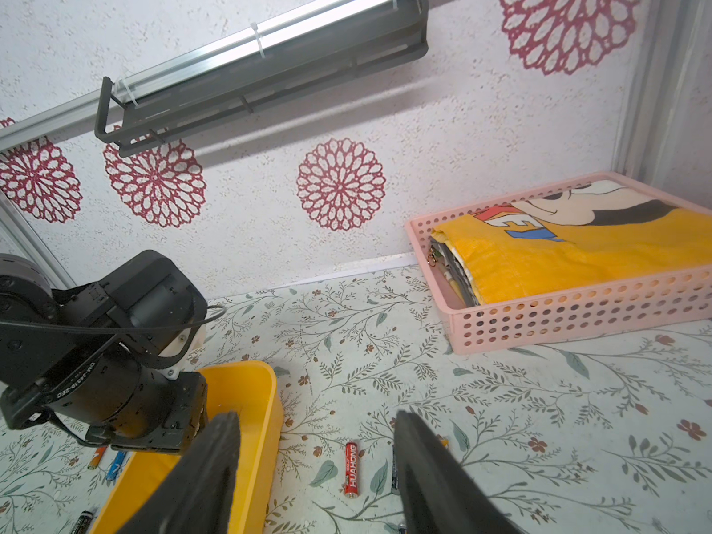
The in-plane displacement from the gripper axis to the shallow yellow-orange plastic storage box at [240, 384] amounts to 110 millimeters left and 250 millimeters down.
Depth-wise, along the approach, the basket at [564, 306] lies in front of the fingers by 227 millimeters.
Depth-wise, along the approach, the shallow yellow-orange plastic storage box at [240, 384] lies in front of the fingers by 246 millimeters.
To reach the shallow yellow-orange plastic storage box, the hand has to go left.
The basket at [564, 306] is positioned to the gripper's right.
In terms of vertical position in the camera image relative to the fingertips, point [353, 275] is further up.
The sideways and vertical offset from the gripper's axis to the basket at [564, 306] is 286 millimeters right and 110 millimeters down.
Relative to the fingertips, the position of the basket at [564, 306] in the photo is higher.
